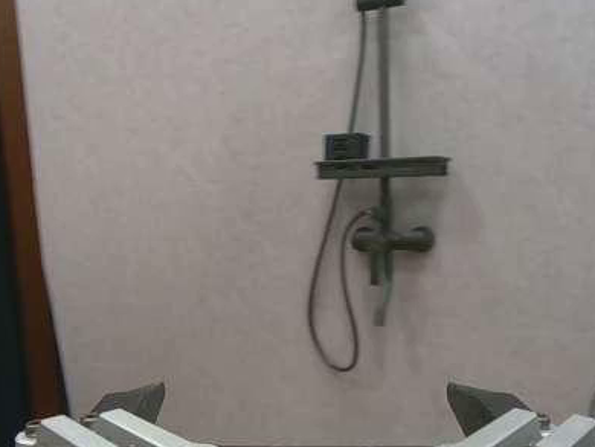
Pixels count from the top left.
Query: Work out how far the surface at (x=191, y=128) is from the camera's viewpoint. Report lengths in centimetres. Return JSON.
Result: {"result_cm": 140.1}
Query: Work out how far the surface at (x=466, y=63) is from the camera's viewpoint. Report lengths in centimetres. Return JSON.
Result: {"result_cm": 112.0}
Query: Work out how far the surface at (x=264, y=321) is from the camera's viewpoint. Report lengths in centimetres. Return JSON.
Result: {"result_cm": 136.0}
Query: Work out how far the surface at (x=144, y=272) is from the camera's viewpoint. Report lengths in centimetres. Return JSON.
Result: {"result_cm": 150.3}
Query: Work out how far the surface at (x=545, y=241) is from the camera's viewpoint. Report lengths in centimetres. Return JSON.
Result: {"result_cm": 108.3}
Query: Work out how far the surface at (x=440, y=333) is from the camera's viewpoint. Report lengths in centimetres. Return JSON.
Result: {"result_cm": 118.4}
